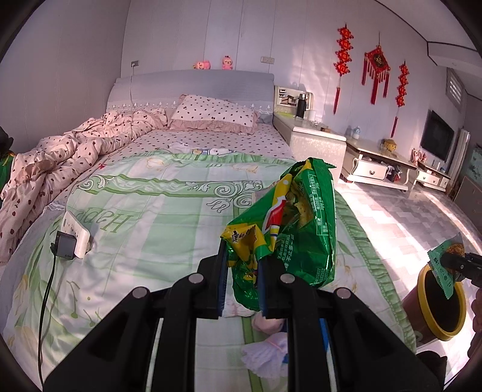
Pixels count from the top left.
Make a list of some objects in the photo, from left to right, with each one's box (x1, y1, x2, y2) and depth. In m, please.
polka dot pillow: [170, 95, 258, 134], 1.484 m
doll: [193, 60, 211, 70], 1.767 m
pink plush toy: [222, 55, 233, 70], 1.771 m
black thermos bottle: [296, 93, 306, 119], 1.710 m

